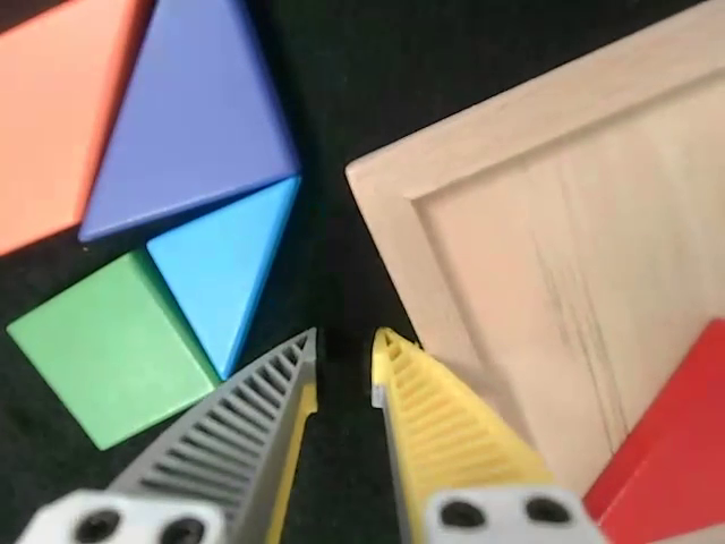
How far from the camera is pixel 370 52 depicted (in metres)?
0.097

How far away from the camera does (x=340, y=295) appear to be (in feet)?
0.382

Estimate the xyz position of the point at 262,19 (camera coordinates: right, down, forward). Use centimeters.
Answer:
(-1.6, -4.5, 9.5)

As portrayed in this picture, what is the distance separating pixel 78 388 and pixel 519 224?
10.3cm

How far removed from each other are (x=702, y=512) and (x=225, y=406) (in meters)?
0.106

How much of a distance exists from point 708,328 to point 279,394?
0.295 feet

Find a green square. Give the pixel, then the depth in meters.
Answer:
(108, 346), 0.112 meters

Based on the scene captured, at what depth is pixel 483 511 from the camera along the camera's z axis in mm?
72

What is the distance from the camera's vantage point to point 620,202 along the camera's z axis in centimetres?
10.1

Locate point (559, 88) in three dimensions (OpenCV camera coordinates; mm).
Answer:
(36, -31, 90)

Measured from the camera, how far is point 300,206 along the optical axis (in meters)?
0.108

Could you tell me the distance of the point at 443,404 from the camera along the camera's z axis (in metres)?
0.099

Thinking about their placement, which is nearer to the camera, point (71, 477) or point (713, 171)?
point (713, 171)

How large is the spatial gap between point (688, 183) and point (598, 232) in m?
0.018

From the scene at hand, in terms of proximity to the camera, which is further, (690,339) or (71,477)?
(71,477)

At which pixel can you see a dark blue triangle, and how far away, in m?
[193,113], 0.097 m

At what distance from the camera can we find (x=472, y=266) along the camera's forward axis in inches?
4.17

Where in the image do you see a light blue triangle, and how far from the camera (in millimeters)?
[227, 272], 107 millimeters

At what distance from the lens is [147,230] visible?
0.108m

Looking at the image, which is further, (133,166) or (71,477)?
(71,477)
